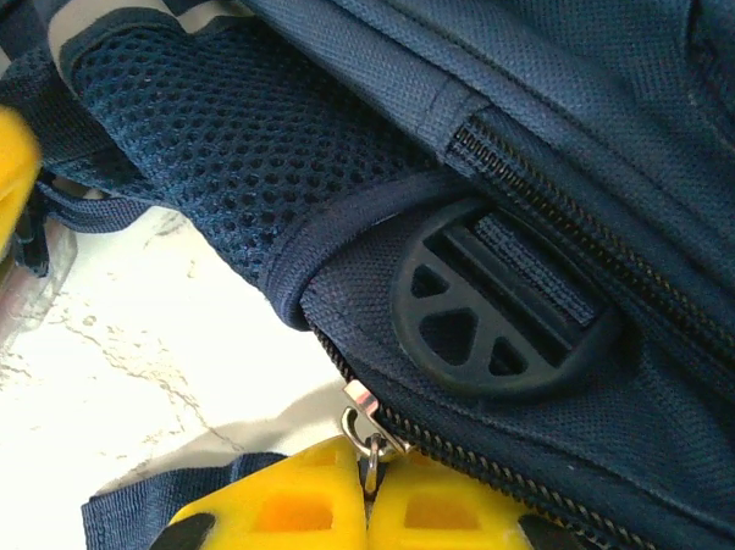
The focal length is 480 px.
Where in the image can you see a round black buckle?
(501, 306)

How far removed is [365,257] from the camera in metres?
0.076

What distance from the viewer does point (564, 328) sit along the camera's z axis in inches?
2.76

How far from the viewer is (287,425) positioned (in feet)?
0.453

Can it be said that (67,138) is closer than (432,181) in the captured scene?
No

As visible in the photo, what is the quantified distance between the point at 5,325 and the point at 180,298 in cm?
7.2

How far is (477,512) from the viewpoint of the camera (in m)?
0.066

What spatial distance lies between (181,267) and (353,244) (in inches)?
3.96

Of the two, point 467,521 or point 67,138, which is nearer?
point 467,521

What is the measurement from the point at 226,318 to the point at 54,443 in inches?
2.86

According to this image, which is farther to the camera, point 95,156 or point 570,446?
point 95,156

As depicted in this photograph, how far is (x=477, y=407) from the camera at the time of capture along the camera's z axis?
6.6 centimetres

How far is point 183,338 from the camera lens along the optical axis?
15.2cm

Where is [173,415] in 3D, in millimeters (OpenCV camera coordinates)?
(-60, 44, 148)

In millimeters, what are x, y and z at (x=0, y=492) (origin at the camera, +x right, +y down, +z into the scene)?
(-122, 72, 157)

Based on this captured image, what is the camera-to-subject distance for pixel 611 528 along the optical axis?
2.35 inches

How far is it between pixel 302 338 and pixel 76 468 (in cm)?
8.6

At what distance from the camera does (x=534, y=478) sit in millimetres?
62
